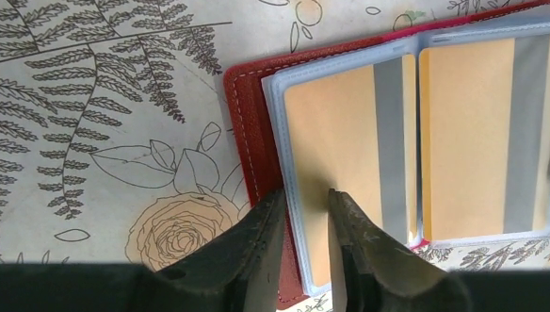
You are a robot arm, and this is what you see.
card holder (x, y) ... column 247, row 121
